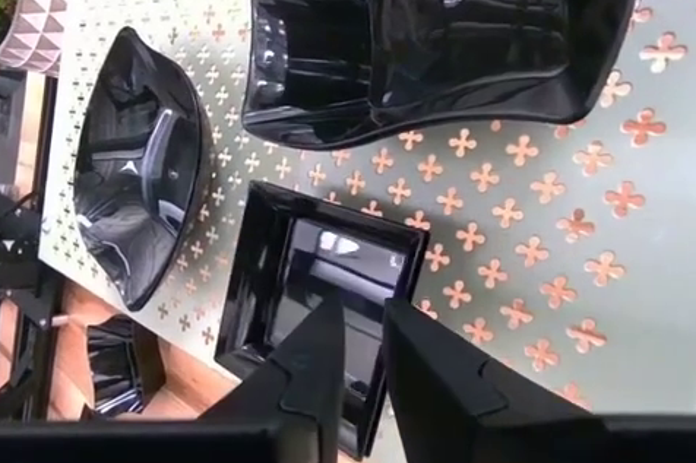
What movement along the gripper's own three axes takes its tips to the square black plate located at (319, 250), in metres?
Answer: 0.011 to the left / 0.000 up / 0.038 forward
